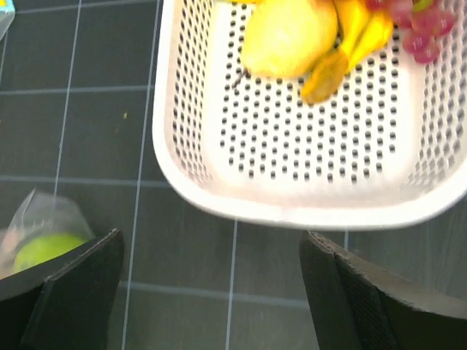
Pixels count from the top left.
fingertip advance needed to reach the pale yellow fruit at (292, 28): 199 mm
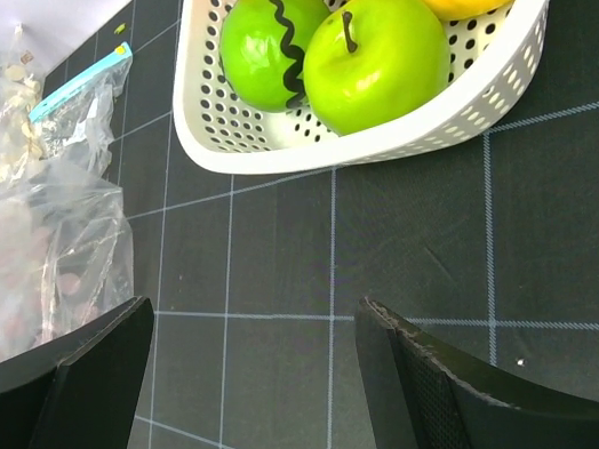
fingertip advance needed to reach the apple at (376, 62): 135 mm
